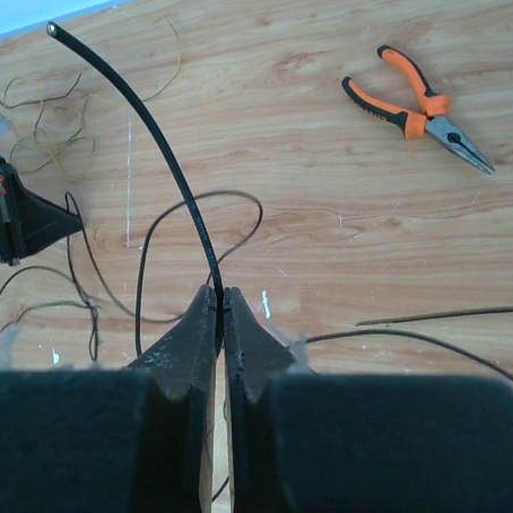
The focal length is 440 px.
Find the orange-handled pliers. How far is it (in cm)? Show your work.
Pixel: (414, 123)
Edges: (406, 138), (448, 95)
Apparent size = √((448 - 406)² + (138 - 95)²) = 60 px
True size ≈ 4.9 cm
Depth = focal length · true size / apparent size = 440 · 4.9 / 60 = 35.9 cm
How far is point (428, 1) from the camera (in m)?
0.425
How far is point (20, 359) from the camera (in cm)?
51.2
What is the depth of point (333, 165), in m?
0.420
